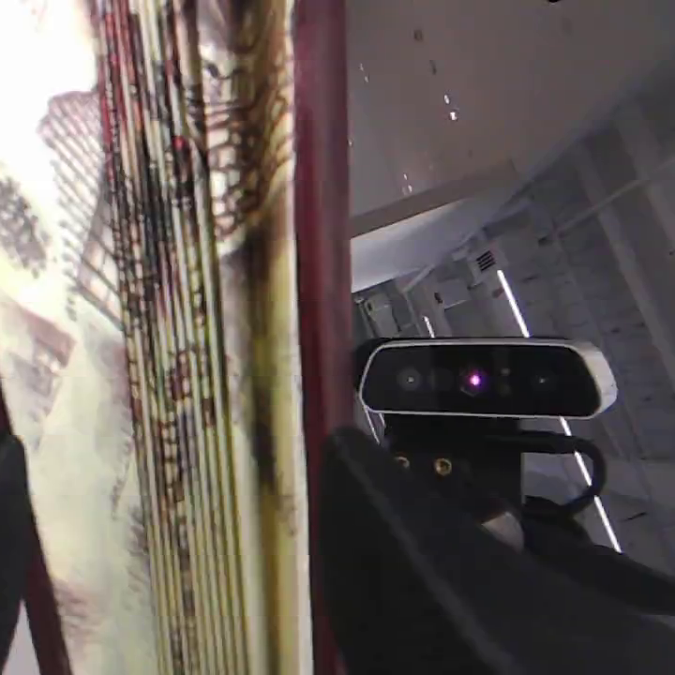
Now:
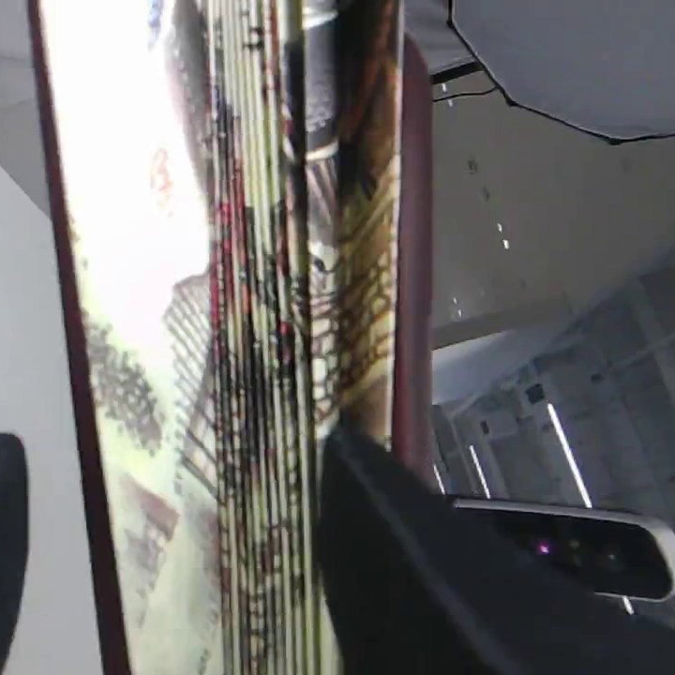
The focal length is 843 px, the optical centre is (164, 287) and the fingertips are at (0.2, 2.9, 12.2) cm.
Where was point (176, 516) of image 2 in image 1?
[71, 342]
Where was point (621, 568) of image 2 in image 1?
[550, 390]
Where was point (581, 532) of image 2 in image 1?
[515, 360]
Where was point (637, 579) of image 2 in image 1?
[566, 398]
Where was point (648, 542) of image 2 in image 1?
[577, 363]
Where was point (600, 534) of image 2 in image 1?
[532, 361]
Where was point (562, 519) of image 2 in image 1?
[498, 349]
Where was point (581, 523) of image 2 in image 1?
[516, 351]
